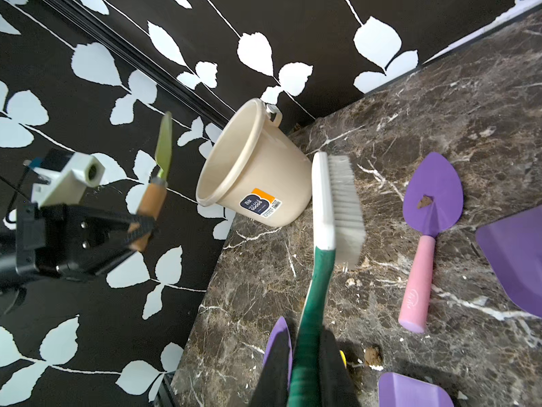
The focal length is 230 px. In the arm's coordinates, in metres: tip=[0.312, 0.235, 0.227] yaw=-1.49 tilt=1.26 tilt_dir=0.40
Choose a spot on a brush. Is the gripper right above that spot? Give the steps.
Brush: at (335, 197)
Going straight down, the gripper lands at: (462, 376)
Error right in the picture ≈ 0.014 m, after correcting for the viewing angle (in raw pixels, the point is left of the landing spot)
Error up in the picture ≈ 0.072 m
Picture right, in the arm's axes = (cos(yaw), sin(yaw)) = (cos(-1.49), sin(-1.49)) = (0.081, -0.997)
Picture up, in the arm's axes = (-sin(yaw), cos(yaw)) = (0.997, 0.081)
Move = error right × picture right + error up × picture up = 0.014 × (0.081, -0.997) + 0.072 × (0.997, 0.081) = (0.073, -0.008) m
Goal = tip + move = (0.312, 0.235) + (0.073, -0.008) = (0.385, 0.227) m
Distance to move = √(0.073² + (-0.008)²) = 0.073 m
Lined up (within 0.02 m)? 0.073 ≥ 0.02, so no
